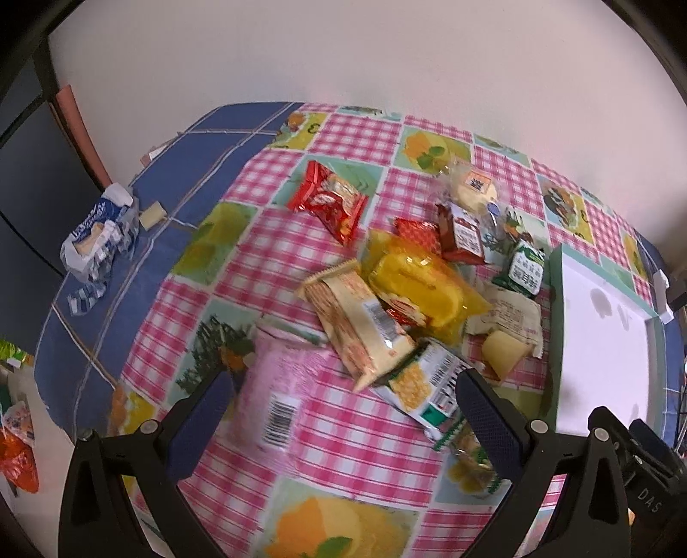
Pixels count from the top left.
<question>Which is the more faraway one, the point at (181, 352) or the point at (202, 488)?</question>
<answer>the point at (181, 352)</answer>
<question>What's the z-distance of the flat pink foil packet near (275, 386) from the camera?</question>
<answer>0.169 m</answer>
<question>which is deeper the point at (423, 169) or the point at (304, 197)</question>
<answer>the point at (423, 169)</answer>
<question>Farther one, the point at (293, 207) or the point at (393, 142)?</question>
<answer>the point at (393, 142)</answer>
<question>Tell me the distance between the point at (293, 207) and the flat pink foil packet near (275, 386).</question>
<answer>0.157 m</answer>
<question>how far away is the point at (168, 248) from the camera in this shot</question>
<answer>0.266 m</answer>
